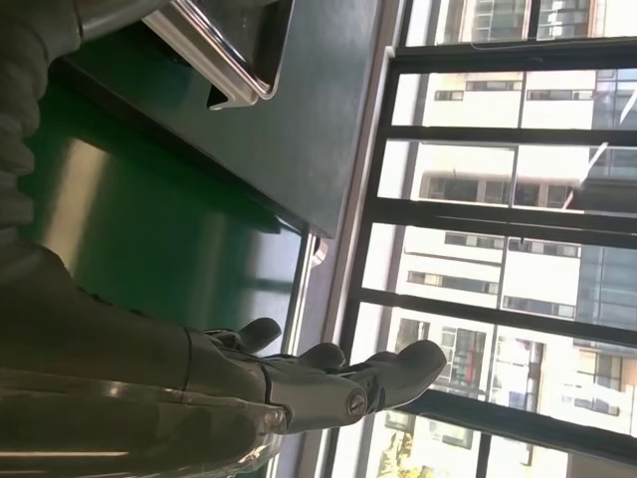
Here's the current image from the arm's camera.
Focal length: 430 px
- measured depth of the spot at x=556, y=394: 6.4 ft
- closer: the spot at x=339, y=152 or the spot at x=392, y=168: The spot at x=339, y=152
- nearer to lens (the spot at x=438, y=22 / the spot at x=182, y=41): The spot at x=182, y=41
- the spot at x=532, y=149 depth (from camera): 7.5 ft
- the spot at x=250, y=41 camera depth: 1.0 ft
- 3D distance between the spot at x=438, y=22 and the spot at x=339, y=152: 8.0 ft
